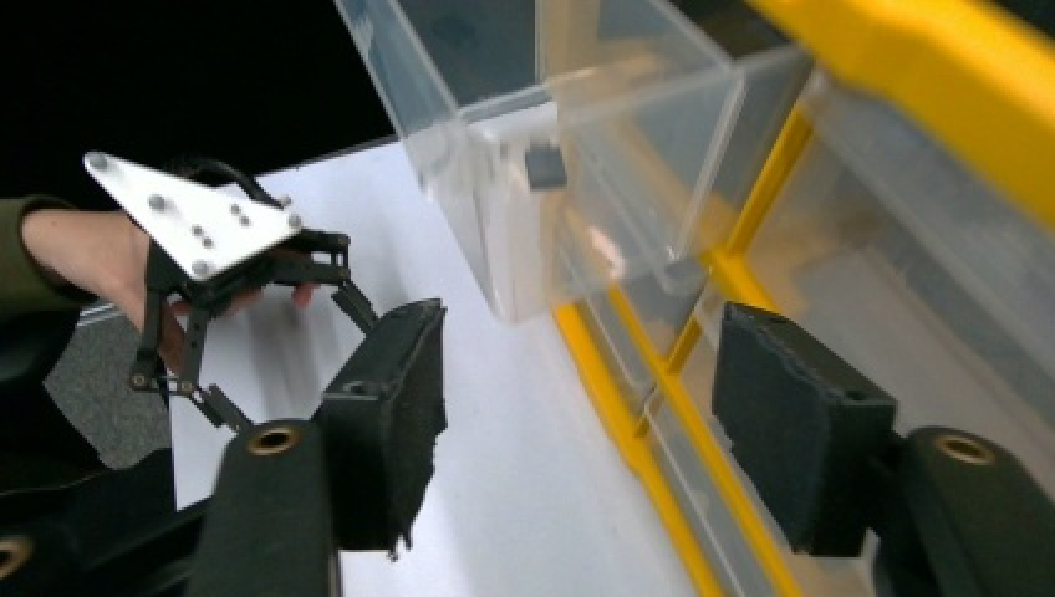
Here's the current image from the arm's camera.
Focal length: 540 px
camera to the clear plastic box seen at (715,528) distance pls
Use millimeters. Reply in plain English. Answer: 256 mm from the camera.
